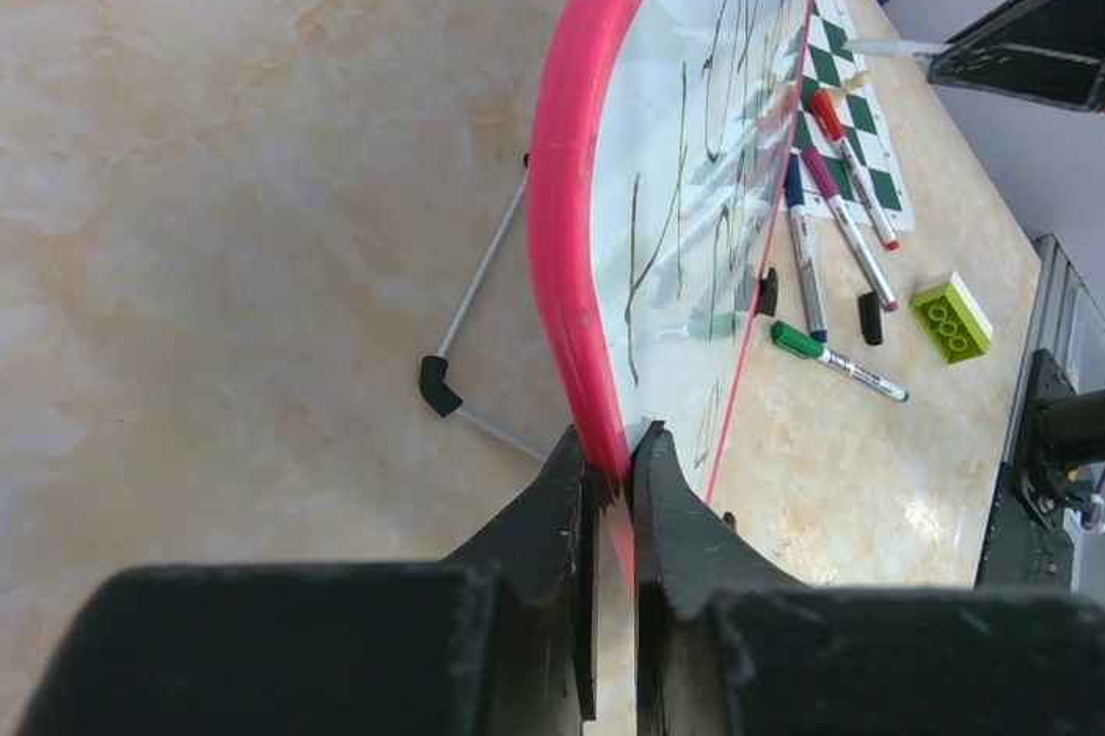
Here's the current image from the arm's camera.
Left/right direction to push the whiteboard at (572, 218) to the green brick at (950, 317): right.
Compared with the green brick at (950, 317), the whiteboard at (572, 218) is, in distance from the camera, closer.
